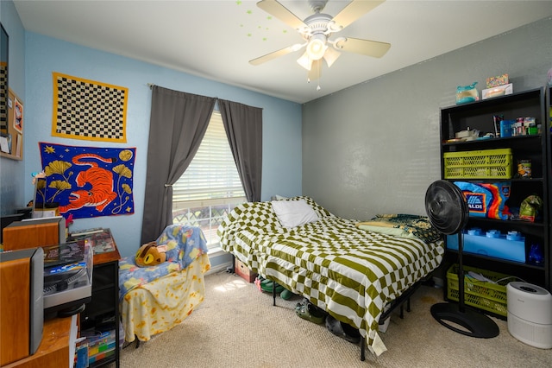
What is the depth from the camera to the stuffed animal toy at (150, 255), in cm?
212.1
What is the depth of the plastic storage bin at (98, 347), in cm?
155.2
